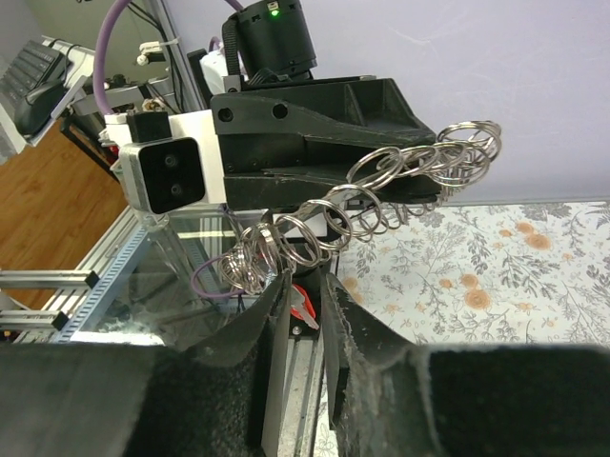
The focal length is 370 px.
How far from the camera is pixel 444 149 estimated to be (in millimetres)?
144

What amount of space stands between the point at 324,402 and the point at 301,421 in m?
0.04

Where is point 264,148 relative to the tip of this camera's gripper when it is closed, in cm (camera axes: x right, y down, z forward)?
(-2.4, -6.5, 5.7)

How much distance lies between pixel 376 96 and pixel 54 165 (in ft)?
7.57

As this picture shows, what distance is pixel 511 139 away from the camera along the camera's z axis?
735 mm

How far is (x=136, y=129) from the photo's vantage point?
0.21 meters

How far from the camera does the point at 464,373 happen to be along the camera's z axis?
0.107ft

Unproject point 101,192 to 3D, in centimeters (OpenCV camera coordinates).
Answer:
(-127.4, -24.7, 228.1)

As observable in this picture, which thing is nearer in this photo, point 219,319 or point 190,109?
point 219,319

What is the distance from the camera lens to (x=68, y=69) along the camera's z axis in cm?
61.4

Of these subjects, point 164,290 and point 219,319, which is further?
point 164,290

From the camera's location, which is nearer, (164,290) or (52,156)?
(164,290)

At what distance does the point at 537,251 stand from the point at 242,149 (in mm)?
623

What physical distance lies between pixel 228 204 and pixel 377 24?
1.861ft

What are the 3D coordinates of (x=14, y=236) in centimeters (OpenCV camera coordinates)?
(-137.8, 1.8, 173.0)

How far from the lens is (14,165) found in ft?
5.91

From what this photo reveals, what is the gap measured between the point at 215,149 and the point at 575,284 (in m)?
0.61

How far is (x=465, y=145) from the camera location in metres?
0.14

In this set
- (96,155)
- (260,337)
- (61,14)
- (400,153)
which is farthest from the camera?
(61,14)

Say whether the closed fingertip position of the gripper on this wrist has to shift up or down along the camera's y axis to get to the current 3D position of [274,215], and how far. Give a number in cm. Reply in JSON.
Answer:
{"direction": "up", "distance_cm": 2.9}

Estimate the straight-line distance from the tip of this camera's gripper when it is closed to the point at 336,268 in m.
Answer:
0.55

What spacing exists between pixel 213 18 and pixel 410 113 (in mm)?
624

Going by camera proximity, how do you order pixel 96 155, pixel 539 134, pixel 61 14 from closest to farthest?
pixel 539 134
pixel 96 155
pixel 61 14

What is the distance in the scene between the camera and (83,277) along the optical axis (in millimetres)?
770

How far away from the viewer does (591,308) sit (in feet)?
1.80

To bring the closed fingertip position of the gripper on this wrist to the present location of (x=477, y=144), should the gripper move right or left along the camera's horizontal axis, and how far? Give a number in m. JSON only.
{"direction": "right", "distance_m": 0.064}

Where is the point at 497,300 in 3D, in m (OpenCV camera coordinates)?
(0.298, 0.107, 0.586)
